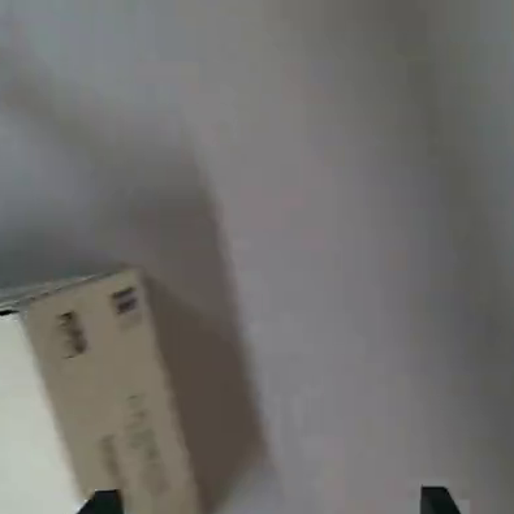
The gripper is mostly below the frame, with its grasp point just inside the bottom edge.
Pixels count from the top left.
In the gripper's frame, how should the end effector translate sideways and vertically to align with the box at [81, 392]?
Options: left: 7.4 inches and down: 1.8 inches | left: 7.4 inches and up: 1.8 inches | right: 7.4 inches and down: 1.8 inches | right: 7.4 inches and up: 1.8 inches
left: 7.4 inches and down: 1.8 inches
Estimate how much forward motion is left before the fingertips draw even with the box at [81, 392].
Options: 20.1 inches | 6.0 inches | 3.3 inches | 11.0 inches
11.0 inches
